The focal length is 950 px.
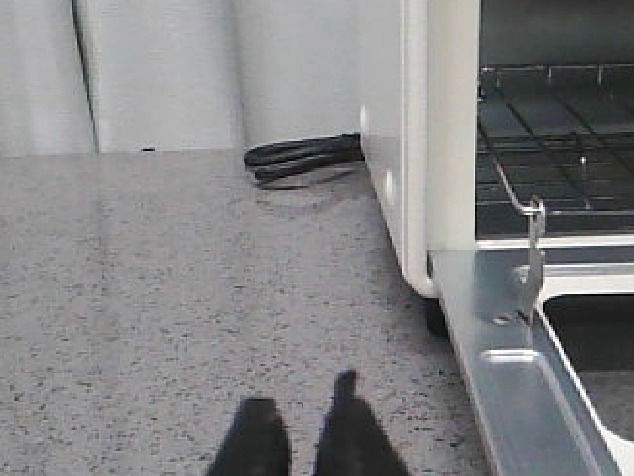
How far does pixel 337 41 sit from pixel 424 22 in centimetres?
35.6

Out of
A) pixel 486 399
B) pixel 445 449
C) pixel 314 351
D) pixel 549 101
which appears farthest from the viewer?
pixel 549 101

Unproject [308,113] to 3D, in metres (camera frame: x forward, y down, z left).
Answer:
(0.688, -0.091, 0.006)

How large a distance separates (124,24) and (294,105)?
133 millimetres

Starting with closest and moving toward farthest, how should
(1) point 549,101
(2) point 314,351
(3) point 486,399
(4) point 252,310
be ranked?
(3) point 486,399 < (2) point 314,351 < (4) point 252,310 < (1) point 549,101

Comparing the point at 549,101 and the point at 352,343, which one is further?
the point at 549,101

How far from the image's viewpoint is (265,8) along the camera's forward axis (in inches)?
26.10

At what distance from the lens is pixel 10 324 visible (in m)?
0.413

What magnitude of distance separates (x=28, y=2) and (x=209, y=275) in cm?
28.2

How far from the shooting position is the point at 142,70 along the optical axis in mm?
651

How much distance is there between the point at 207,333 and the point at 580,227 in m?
0.156

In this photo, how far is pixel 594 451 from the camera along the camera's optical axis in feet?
0.808

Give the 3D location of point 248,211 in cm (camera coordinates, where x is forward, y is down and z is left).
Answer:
(54.1, -1.5, 3.9)

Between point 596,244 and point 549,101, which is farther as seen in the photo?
point 549,101

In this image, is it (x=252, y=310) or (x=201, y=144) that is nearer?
(x=252, y=310)

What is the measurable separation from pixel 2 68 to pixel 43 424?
38.3 cm

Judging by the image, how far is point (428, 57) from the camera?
0.325 m

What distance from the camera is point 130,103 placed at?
65.9cm

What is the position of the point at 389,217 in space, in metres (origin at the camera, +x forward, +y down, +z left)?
(0.399, -0.009, -0.030)

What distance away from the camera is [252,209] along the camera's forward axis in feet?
1.784

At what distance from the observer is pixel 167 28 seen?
0.642 m

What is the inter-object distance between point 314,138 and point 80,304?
301 millimetres

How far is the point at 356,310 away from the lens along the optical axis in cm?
41.4
